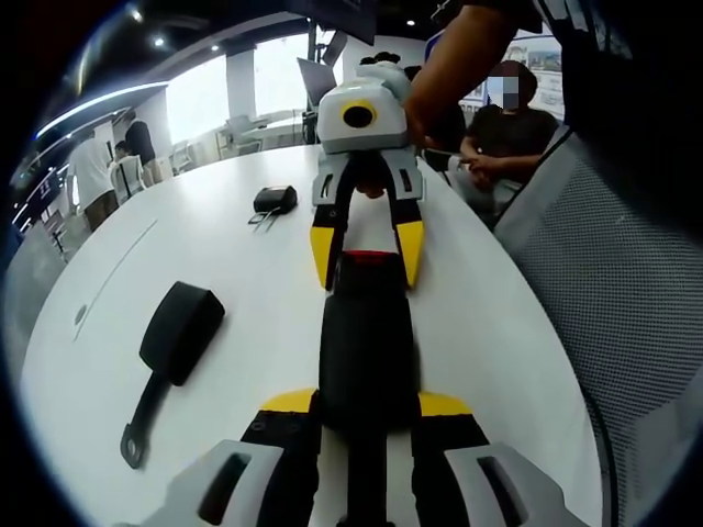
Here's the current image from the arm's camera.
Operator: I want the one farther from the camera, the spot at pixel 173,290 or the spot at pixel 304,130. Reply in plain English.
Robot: It's the spot at pixel 304,130.
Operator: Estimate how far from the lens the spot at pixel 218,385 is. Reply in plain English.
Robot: Depth: 12.1 centimetres.
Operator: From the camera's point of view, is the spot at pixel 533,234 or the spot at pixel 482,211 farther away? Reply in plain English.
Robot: It's the spot at pixel 482,211.
